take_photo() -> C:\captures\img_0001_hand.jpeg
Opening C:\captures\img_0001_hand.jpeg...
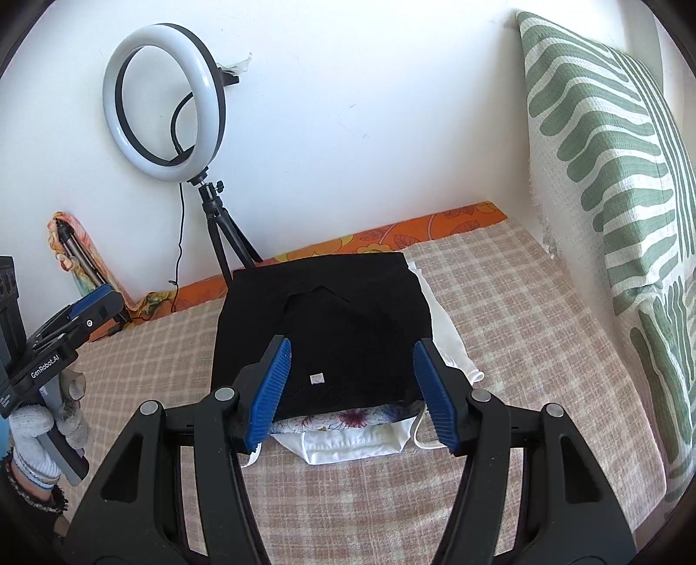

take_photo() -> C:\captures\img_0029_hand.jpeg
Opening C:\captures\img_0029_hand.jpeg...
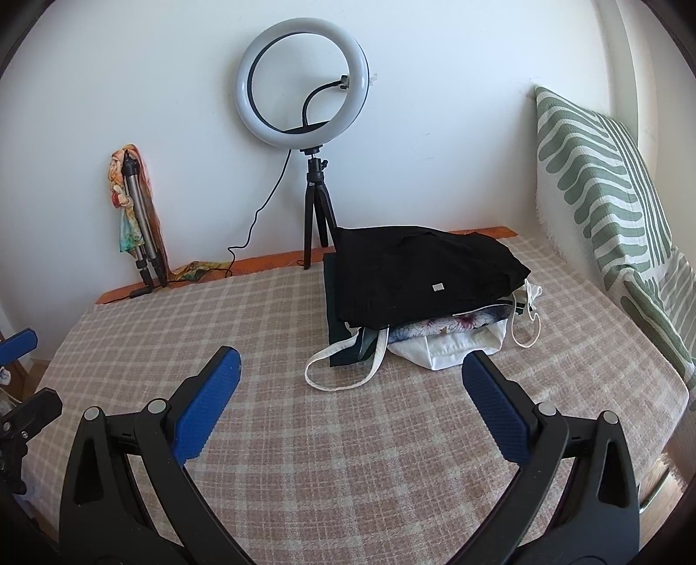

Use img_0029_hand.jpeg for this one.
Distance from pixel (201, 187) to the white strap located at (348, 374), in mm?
roughly 469 millimeters
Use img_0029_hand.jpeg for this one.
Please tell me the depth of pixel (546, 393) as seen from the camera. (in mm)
roughly 217 millimeters
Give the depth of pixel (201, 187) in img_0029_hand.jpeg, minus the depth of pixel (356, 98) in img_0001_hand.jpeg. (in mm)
143 millimeters
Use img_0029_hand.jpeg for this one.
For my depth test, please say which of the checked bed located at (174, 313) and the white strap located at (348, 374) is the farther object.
the checked bed
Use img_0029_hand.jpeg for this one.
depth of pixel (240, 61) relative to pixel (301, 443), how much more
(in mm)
roughly 119 millimeters
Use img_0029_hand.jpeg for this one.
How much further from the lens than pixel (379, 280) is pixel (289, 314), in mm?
roughly 79 millimeters
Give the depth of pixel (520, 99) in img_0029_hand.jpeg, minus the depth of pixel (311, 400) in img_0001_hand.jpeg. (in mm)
226 millimeters
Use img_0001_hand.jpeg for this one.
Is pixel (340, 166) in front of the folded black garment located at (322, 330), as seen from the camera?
no
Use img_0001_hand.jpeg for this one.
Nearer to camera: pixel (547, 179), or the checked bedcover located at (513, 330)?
the checked bedcover located at (513, 330)
